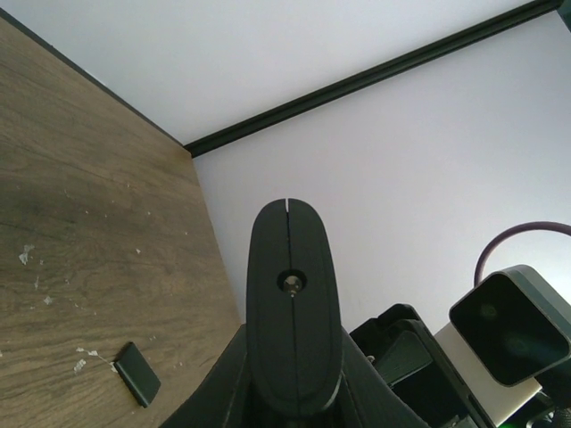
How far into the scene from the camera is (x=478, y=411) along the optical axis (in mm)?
168

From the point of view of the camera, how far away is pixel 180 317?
52.5 centimetres

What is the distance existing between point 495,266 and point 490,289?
673 mm

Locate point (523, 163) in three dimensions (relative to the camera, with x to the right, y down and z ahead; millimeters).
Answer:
(517, -118, 764)

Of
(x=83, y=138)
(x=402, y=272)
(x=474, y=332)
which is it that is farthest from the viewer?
(x=402, y=272)

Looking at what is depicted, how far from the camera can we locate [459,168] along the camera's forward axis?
78.6 cm

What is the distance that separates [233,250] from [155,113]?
13.72 inches

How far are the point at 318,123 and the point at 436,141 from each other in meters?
0.279

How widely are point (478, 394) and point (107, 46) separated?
62.0 cm

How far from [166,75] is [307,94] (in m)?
0.350

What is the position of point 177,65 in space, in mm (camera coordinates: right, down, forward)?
(-196, -268, 614)

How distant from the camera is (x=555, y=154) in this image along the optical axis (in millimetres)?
755

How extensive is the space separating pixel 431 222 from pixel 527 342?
0.661m

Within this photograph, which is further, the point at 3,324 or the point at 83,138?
the point at 83,138

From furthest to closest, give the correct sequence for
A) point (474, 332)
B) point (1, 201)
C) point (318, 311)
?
1. point (1, 201)
2. point (474, 332)
3. point (318, 311)

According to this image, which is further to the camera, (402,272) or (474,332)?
(402,272)

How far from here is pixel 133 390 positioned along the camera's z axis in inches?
14.56

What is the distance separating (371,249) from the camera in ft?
2.594

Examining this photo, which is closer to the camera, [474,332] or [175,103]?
[474,332]

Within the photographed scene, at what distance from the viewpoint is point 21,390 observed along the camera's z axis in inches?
10.39

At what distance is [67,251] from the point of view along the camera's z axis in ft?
1.176

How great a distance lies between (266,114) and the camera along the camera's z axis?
34.06 inches

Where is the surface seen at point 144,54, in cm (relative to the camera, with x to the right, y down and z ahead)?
(-23.6, -26.6, 56.7)
